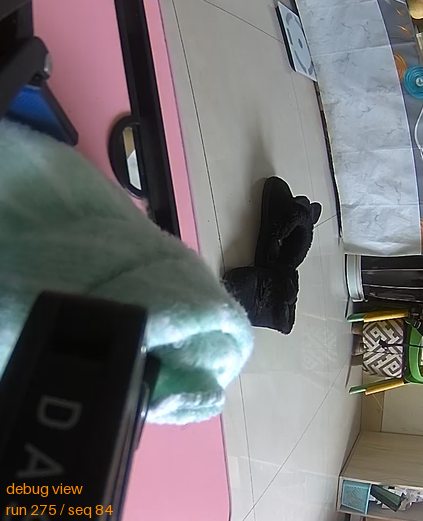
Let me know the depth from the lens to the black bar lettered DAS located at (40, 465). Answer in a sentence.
The black bar lettered DAS located at (40, 465) appears at a camera distance of 5 cm.
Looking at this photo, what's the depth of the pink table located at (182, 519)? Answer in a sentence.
The distance between the camera and the pink table located at (182, 519) comes out to 21 cm.
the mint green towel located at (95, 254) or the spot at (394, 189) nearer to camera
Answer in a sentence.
Of the mint green towel located at (95, 254) and the spot at (394, 189), nearest the camera position is the mint green towel located at (95, 254).
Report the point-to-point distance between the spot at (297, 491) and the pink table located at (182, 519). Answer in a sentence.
The real-world distance between the spot at (297, 491) and the pink table located at (182, 519) is approximately 114 cm.
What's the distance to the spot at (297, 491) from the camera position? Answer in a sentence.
In this image, the depth of the spot at (297, 491) is roughly 114 cm.
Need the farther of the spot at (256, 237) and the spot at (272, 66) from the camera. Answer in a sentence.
Of the spot at (256, 237) and the spot at (272, 66), the more distant from the viewpoint is the spot at (272, 66).
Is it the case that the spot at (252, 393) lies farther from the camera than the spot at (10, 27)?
Yes.
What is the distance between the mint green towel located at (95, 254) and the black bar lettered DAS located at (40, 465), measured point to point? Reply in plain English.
Straight-line distance, the mint green towel located at (95, 254) to the black bar lettered DAS located at (40, 465): 6 cm.
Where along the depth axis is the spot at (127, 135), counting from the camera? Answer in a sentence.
The estimated depth of the spot at (127, 135) from the camera is 19 cm.
